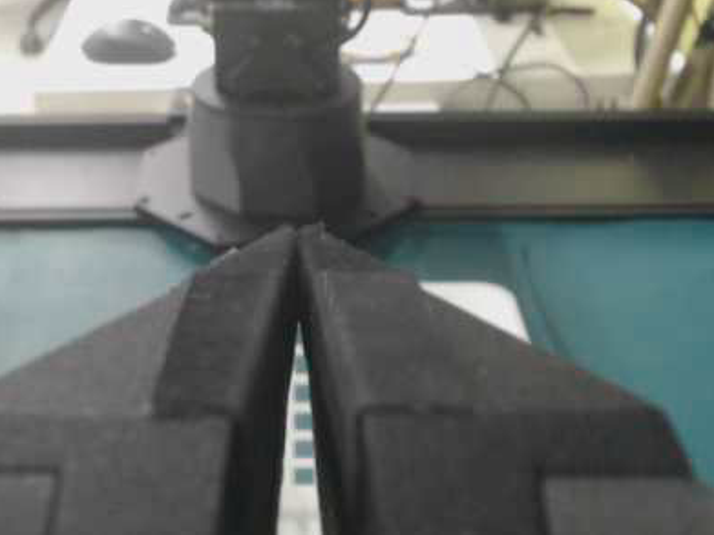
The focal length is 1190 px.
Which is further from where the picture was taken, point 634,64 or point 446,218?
point 634,64

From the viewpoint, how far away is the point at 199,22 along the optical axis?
50.88 inches

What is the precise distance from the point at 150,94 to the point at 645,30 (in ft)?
1.727

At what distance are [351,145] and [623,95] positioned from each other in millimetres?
491

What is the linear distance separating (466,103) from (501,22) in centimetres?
19.0

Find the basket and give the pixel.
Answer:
(488, 309)

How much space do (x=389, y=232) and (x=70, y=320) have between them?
0.229m

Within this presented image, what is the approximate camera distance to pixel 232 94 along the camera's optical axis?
783 millimetres

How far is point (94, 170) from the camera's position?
34.55 inches

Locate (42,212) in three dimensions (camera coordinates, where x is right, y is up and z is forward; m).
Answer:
(-0.215, 0.038, 0.802)

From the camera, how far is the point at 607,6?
136.5 centimetres

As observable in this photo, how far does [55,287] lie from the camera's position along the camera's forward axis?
0.730 m

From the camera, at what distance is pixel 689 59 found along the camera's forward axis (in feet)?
3.722

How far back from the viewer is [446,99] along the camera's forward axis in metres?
1.163

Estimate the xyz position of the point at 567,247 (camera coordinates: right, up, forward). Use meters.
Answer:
(0.140, 0.014, 0.802)

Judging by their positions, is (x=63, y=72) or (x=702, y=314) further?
(x=63, y=72)

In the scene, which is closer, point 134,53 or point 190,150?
point 190,150

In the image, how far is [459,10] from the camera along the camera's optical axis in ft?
4.373
